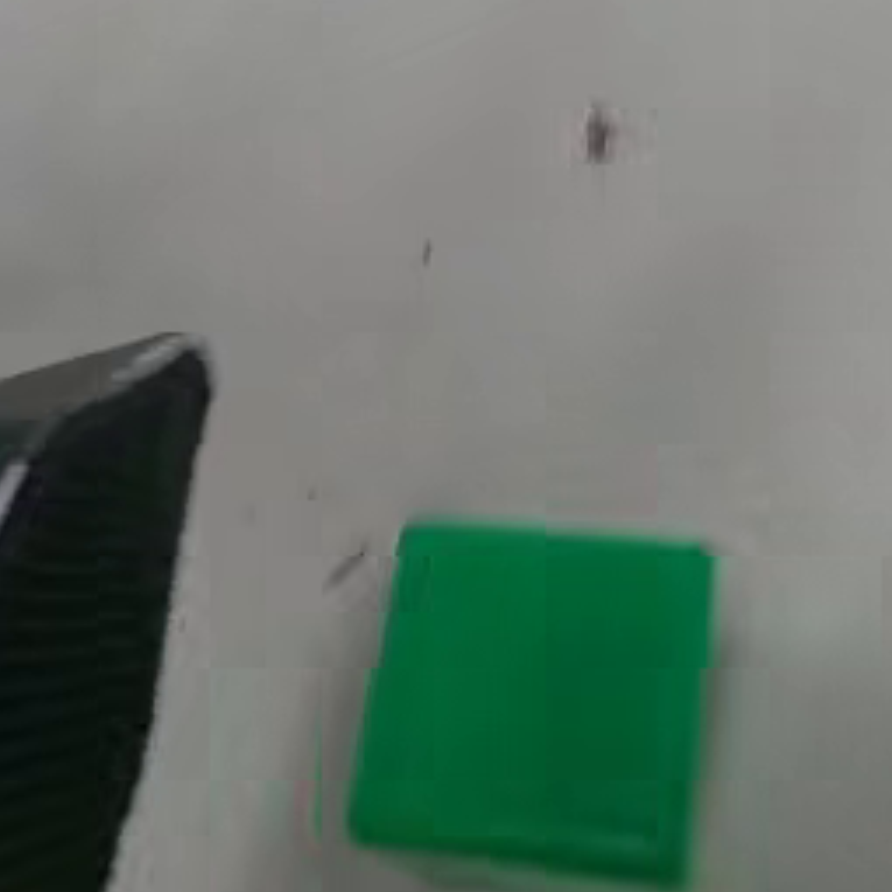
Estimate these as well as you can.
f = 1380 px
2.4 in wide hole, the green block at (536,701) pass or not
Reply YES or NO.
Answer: YES.
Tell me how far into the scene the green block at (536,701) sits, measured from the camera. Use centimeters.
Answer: I'd estimate 11.6 cm.
